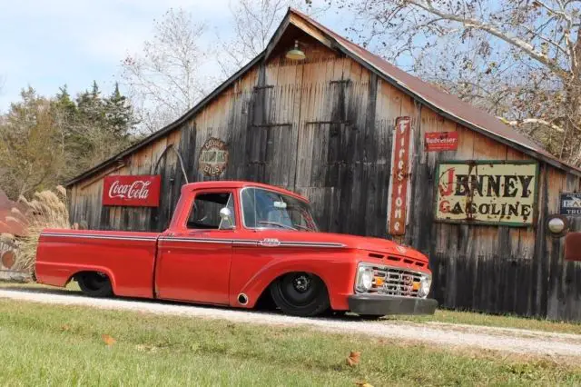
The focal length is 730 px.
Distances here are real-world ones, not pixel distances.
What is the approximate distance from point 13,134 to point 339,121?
38.4m

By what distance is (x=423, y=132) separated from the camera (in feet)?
53.4

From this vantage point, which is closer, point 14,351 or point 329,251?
point 14,351

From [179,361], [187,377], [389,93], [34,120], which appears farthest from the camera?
[34,120]

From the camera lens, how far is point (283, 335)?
660 centimetres

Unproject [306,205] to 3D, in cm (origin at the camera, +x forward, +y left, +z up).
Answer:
(1041, -23, -17)

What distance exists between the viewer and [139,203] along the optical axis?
2036 cm

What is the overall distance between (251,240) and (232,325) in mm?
1929

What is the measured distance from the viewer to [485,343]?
665 cm

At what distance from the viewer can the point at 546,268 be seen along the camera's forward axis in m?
14.6

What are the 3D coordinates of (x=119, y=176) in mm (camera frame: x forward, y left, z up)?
(20906, 4904, 481)

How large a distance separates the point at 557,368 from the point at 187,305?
5244 millimetres

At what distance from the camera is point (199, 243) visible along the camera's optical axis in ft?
30.3

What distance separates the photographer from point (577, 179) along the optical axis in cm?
1422

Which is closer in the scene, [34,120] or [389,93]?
[389,93]

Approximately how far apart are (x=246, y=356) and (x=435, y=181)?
1063 cm

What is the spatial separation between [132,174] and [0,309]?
12576 millimetres

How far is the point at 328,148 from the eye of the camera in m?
17.6

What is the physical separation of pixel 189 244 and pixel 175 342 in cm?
289

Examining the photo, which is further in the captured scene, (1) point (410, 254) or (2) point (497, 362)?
(1) point (410, 254)

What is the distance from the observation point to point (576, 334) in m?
9.07

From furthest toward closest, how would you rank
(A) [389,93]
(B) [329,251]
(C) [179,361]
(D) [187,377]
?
(A) [389,93]
(B) [329,251]
(C) [179,361]
(D) [187,377]

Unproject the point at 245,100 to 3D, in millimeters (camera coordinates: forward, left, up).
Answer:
(19094, 1176, 2435)
